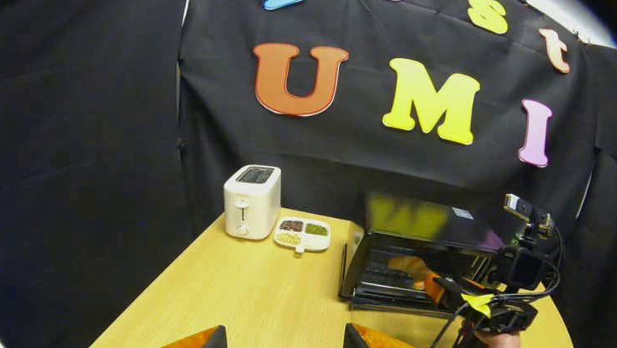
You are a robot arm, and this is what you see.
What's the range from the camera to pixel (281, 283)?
approximately 49.7 cm
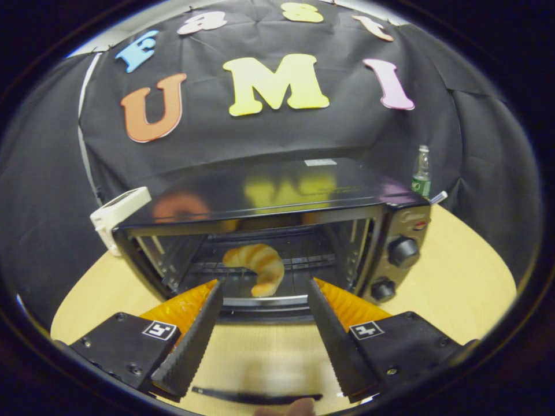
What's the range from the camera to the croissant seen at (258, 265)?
approximately 26.2 cm
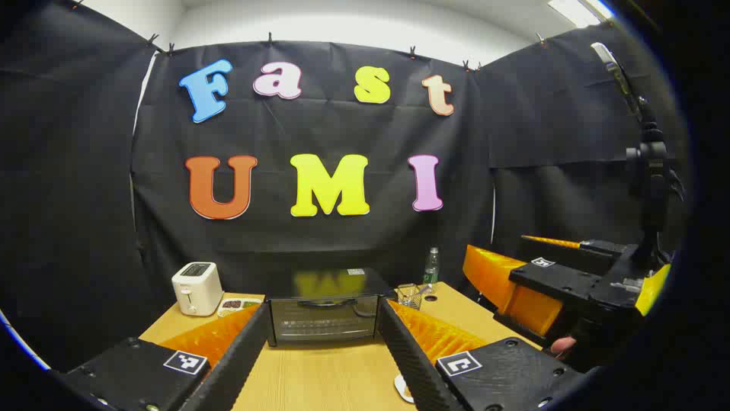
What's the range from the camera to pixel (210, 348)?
approximately 7.2 cm
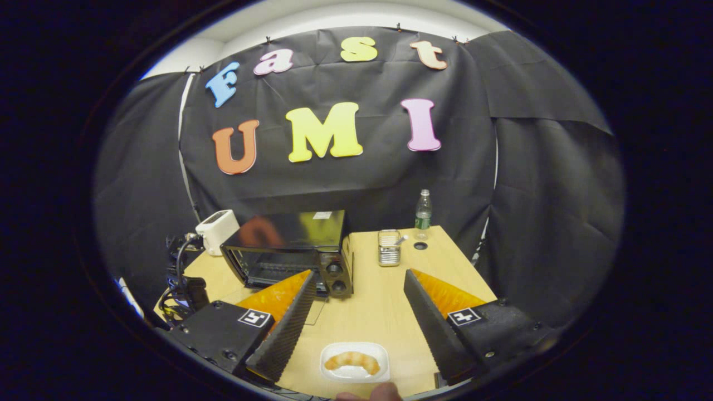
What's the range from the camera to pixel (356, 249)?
approximately 65.7 cm
